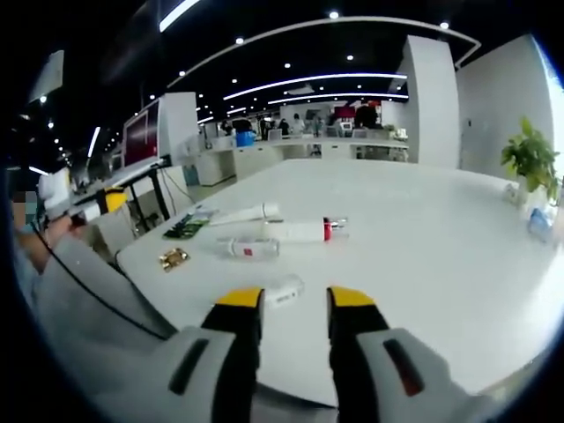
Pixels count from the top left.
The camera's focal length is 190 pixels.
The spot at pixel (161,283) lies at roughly 0.257 meters from the camera.
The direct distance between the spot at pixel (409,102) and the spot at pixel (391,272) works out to 3.046 meters.
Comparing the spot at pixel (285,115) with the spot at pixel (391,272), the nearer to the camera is the spot at pixel (391,272).
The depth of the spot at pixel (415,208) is 0.430 meters.
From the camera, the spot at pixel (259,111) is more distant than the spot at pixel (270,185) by 4.143 meters.
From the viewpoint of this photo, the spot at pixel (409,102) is 2.089 meters away.
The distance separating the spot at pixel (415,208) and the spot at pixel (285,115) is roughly 5.129 meters.
